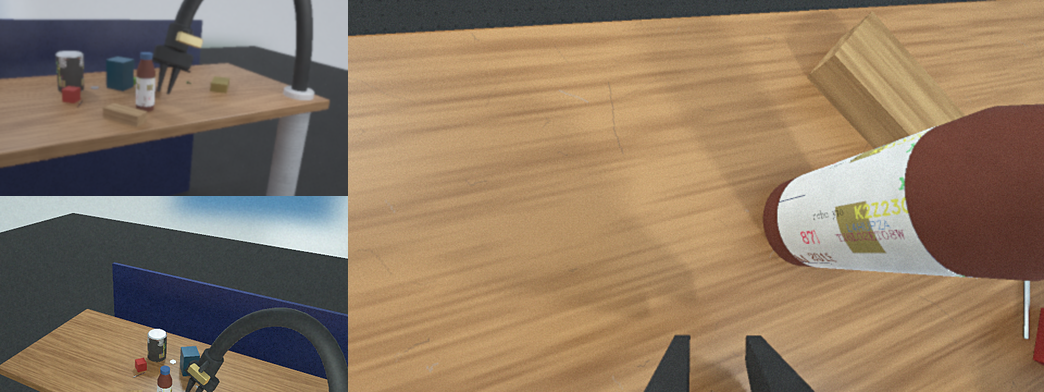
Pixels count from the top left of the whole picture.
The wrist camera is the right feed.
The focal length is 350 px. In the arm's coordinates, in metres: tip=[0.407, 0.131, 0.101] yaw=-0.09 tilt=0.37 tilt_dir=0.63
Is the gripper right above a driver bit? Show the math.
Driver bit: at (1026, 309)
Going straight down, the gripper lands at: (699, 334)
Offset right in the picture: about 0.219 m
Offset up in the picture: about 0.005 m
Picture right, in the arm's axes = (cos(yaw), sin(yaw)) = (cos(-0.09), sin(-0.09)) = (0.996, -0.090)
Picture up, in the arm's axes = (-sin(yaw), cos(yaw)) = (0.090, 0.996)
Move = offset right * picture right + offset up * picture up = 0.219 * (0.996, -0.090) + 0.005 * (0.090, 0.996) = (0.219, -0.015) m
Goal = tip + move = (0.407, 0.131) + (0.219, -0.015) = (0.626, 0.116) m
Distance to move = sqrt(0.219^2 + (-0.015)^2) = 0.220 m
Lined up (within 0.02 m)? 0.220 >= 0.02, so no
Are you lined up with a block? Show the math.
Block: at (881, 85)
Going straight down, the gripper lands at: (699, 334)
Offset right in the picture: about 0.093 m
Offset up in the picture: about 0.128 m
Picture right, in the arm's axes = (cos(yaw), sin(yaw)) = (cos(-0.09), sin(-0.09)) = (0.996, -0.090)
Picture up, in the arm's axes = (-sin(yaw), cos(yaw)) = (0.090, 0.996)
Move = offset right * picture right + offset up * picture up = 0.093 * (0.996, -0.090) + 0.128 * (0.090, 0.996) = (0.104, 0.119) m
Goal = tip + move = (0.407, 0.131) + (0.104, 0.119) = (0.511, 0.250) m
Distance to move = sqrt(0.104^2 + 0.119^2) = 0.158 m
Lined up (within 0.02 m)? 0.158 >= 0.02, so no
